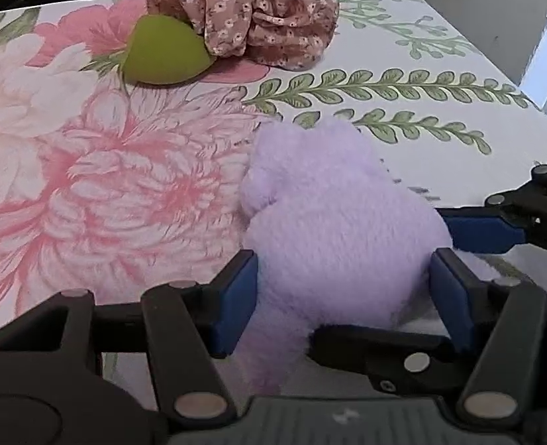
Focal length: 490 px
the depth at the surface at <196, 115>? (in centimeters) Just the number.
26.2
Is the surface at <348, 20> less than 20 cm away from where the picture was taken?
No
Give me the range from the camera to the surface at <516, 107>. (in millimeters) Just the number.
303
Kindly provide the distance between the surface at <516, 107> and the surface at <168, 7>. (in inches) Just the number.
9.3
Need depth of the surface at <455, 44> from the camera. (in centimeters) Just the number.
34.4
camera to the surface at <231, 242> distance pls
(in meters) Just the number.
0.216
